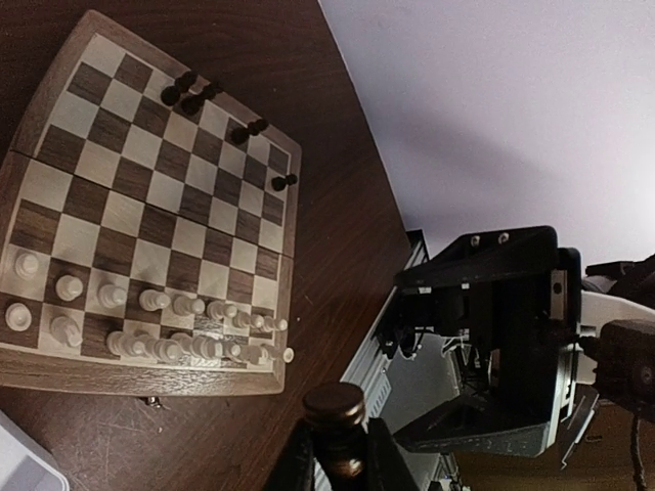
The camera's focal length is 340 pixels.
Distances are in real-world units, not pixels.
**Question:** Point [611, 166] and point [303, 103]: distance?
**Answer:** 58.0 cm

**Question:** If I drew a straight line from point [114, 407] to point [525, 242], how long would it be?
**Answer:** 29.1 cm

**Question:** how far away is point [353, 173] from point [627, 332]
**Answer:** 49.5 cm

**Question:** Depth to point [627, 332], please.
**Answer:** 10.5 cm

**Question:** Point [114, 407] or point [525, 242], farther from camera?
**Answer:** point [114, 407]

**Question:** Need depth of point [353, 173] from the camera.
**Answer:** 56.1 cm

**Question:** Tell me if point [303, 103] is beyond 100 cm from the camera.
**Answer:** no

